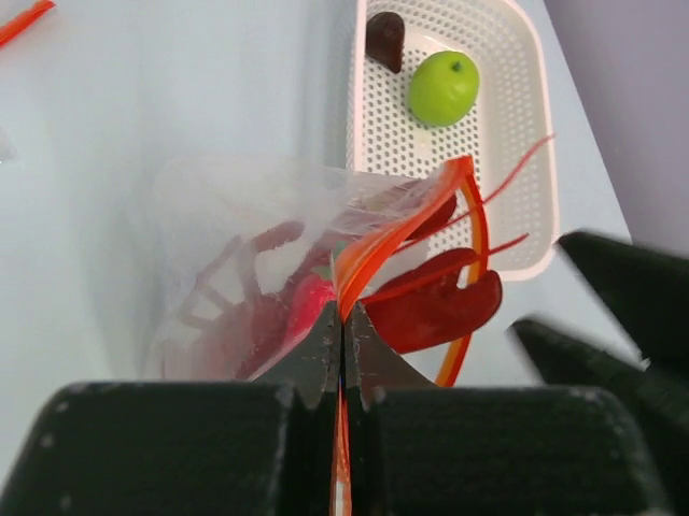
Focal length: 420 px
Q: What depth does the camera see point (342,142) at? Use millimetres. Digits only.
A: 472
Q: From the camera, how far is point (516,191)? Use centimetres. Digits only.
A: 50.2
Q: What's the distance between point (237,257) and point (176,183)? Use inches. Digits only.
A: 3.6
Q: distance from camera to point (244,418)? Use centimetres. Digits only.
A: 3.3
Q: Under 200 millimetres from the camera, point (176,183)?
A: No
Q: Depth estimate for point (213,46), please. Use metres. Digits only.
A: 0.439
